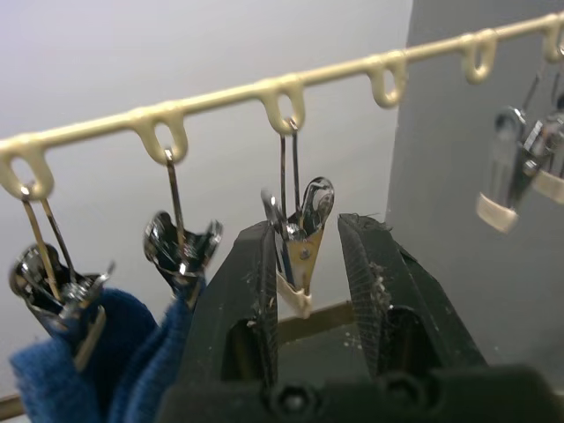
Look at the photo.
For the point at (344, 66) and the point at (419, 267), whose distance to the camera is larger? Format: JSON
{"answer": "point at (344, 66)"}

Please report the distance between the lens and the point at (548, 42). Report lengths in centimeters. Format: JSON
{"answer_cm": 16.4}

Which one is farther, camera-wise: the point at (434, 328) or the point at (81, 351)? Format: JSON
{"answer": "point at (81, 351)"}

